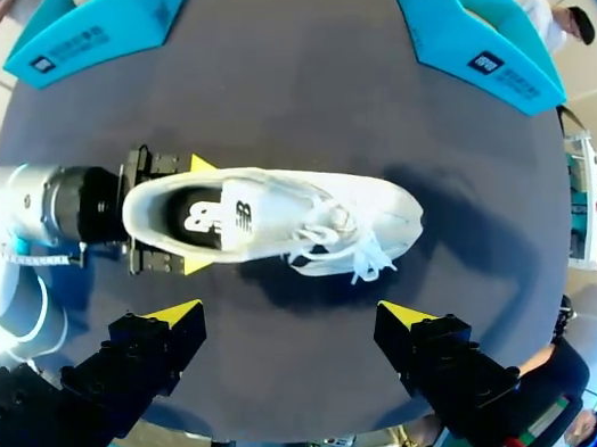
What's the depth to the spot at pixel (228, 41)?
Approximately 26.1 cm.
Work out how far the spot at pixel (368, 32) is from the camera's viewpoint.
Approximately 28.2 cm.
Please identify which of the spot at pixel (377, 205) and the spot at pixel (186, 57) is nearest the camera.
The spot at pixel (377, 205).
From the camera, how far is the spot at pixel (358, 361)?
Approximately 28.9 cm.
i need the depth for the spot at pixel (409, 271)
Approximately 29.3 cm.
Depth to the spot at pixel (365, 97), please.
Approximately 28.2 cm.
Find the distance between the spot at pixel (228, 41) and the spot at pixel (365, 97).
Approximately 21.2 cm.
